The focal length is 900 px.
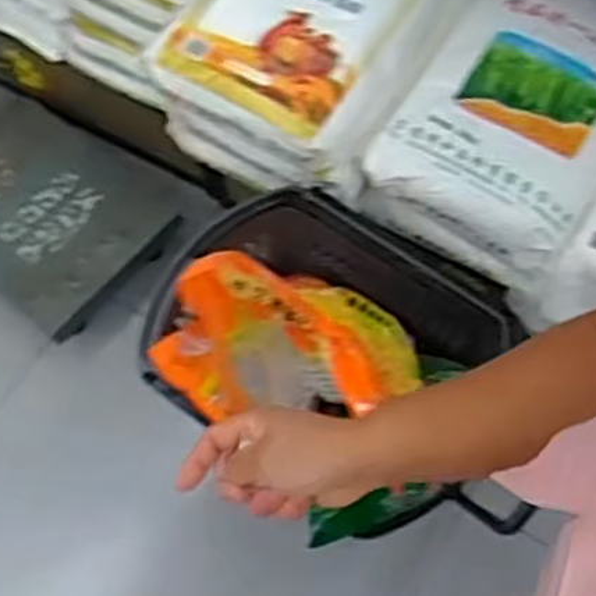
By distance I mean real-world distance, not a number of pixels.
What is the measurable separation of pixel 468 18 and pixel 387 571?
0.832 metres

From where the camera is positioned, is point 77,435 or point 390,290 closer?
point 390,290

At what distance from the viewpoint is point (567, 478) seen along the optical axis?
1.167ft

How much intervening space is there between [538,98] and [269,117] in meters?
0.363

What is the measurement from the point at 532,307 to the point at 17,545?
0.914 metres

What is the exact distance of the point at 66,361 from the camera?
1538 mm

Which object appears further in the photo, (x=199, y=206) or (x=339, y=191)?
(x=199, y=206)

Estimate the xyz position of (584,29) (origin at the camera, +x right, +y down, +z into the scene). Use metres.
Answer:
(0.395, -0.369, 1.241)

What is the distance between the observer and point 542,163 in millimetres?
1181

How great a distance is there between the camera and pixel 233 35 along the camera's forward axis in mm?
1216

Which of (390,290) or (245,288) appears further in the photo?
(390,290)

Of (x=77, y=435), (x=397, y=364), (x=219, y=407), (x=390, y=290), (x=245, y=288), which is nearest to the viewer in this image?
(x=245, y=288)

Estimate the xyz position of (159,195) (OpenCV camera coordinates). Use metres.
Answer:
(-0.249, -0.184, 1.620)

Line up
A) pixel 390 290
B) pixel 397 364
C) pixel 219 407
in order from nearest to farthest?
pixel 397 364, pixel 219 407, pixel 390 290

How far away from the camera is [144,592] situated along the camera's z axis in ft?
4.689

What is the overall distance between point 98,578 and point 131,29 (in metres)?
0.858

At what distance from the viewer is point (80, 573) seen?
1.449 metres

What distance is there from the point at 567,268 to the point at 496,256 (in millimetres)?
96

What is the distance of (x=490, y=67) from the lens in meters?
1.236

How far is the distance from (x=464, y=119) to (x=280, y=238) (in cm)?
29.8

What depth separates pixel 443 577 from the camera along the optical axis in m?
1.368

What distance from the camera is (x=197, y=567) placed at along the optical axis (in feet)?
4.678

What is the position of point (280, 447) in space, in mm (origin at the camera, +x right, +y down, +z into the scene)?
(-11, 97, 580)
